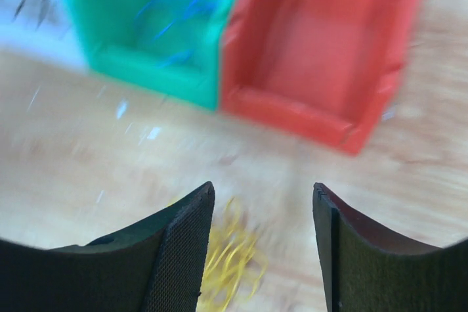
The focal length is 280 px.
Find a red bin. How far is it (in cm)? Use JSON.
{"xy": [314, 48], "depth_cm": 26.7}
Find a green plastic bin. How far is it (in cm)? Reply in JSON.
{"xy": [119, 27], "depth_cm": 24.7}
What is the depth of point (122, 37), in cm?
25.5
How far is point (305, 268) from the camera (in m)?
0.247
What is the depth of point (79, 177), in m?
0.268
